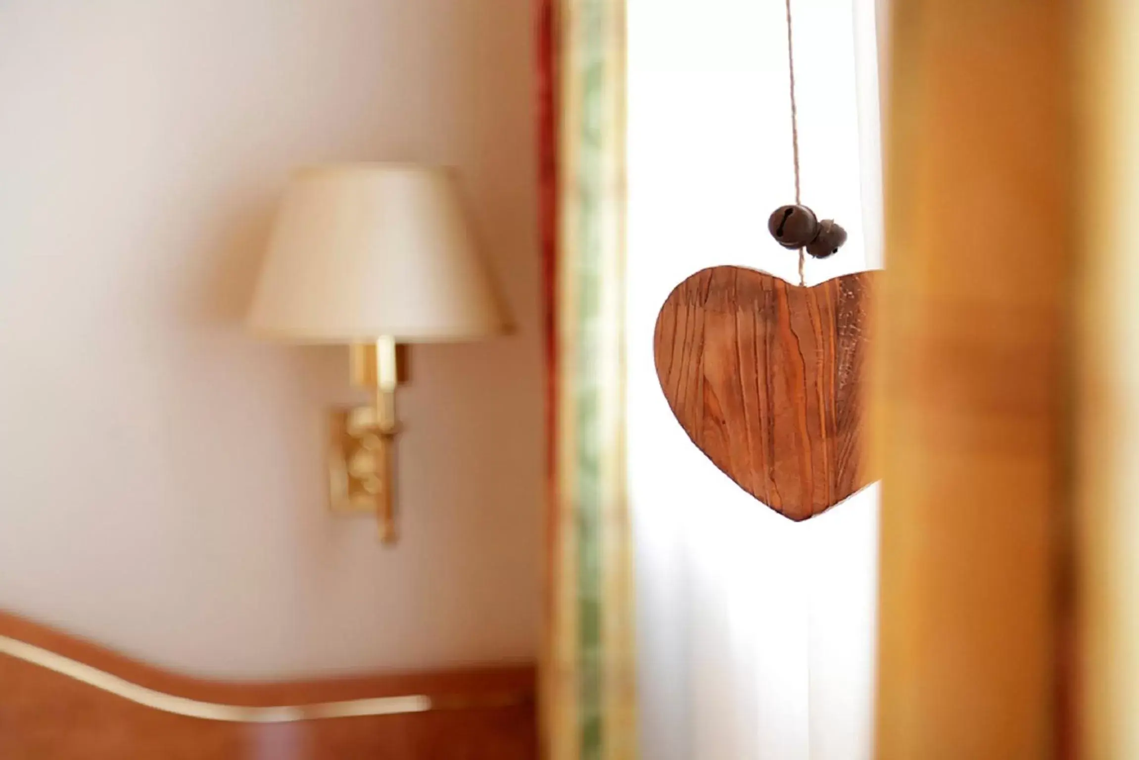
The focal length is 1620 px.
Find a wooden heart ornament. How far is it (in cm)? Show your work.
Pixel: (772, 381)
Opposite edges: (711, 269), (836, 501)
Size in the image = sqrt((836 - 711)^2 + (501 - 269)^2) = 264 px
True size ≈ 14.2 cm
Distance from the camera = focal length * true size / size in the image = 1620 * 14.2 / 264 = 87.1 cm
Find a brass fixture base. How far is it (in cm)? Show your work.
Pixel: (367, 441)
Opposite edges: (378, 339), (381, 539)
Size in the image = sqrt((381 - 378)^2 + (539 - 339)^2) = 200 px
True size ≈ 18.1 cm
Distance from the camera = focal length * true size / size in the image = 1620 * 18.1 / 200 = 146.6 cm
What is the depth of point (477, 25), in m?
1.467
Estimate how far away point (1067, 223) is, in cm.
62.4
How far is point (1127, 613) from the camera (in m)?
0.614
